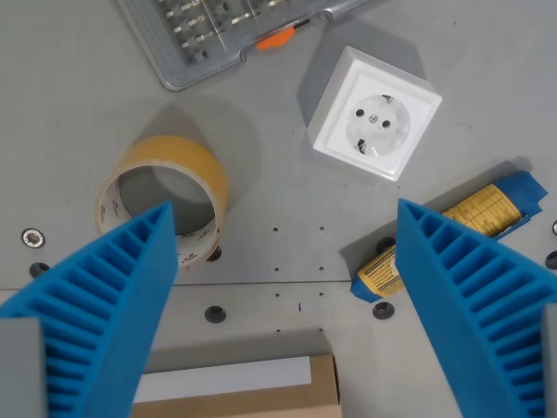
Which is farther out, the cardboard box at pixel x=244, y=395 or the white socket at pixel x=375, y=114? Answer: cardboard box
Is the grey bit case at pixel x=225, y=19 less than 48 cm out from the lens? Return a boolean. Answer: True
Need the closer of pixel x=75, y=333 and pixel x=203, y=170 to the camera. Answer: pixel x=75, y=333
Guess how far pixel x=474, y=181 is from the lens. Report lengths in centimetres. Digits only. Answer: 41.8
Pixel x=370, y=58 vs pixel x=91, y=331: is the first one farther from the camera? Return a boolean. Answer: True
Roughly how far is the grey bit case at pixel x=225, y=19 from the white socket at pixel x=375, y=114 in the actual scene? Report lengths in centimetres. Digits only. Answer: 11.2
